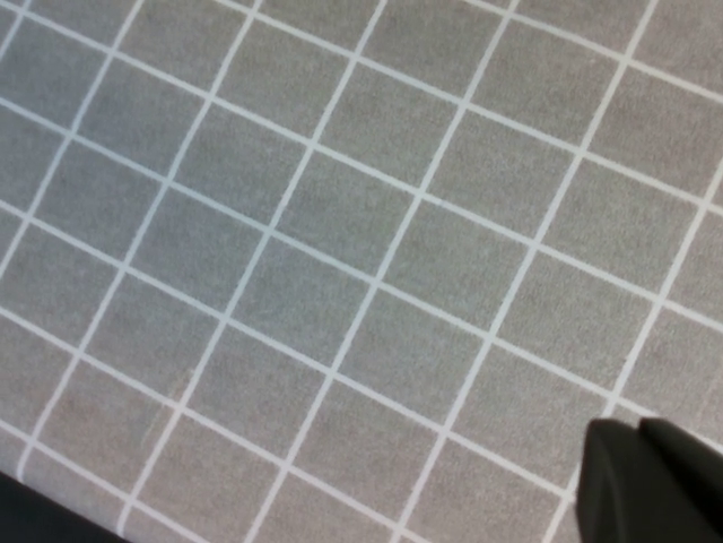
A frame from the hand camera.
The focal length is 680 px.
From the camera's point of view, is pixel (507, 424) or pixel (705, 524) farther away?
Pixel (507, 424).
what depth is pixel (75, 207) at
About 295 millimetres.
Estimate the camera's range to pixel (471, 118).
About 278 millimetres.
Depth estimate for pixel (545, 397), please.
About 263 millimetres.
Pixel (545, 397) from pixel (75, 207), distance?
About 210 millimetres.
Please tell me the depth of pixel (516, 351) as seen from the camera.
About 266 millimetres.
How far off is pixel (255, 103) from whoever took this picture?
About 290 millimetres.
